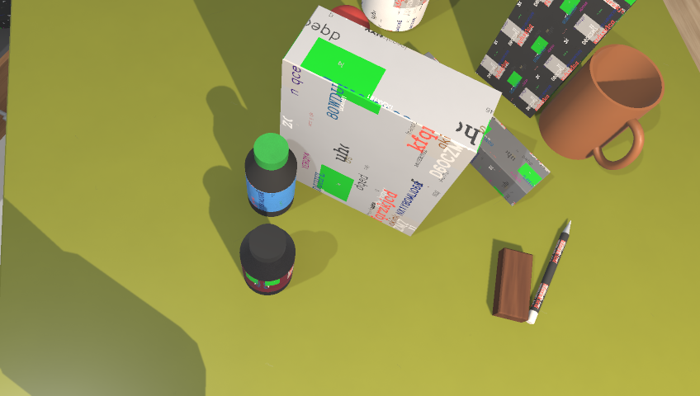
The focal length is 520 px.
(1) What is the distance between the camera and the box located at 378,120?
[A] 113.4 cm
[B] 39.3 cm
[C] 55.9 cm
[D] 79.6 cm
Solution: [B] 39.3 cm
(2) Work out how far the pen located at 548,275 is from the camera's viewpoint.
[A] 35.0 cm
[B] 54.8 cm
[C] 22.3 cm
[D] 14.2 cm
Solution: [B] 54.8 cm
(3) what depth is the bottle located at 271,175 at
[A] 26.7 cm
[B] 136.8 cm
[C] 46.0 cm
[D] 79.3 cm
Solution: [C] 46.0 cm
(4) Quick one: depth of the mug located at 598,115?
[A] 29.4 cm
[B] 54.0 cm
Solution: [B] 54.0 cm
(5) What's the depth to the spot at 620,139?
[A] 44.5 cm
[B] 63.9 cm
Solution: [B] 63.9 cm
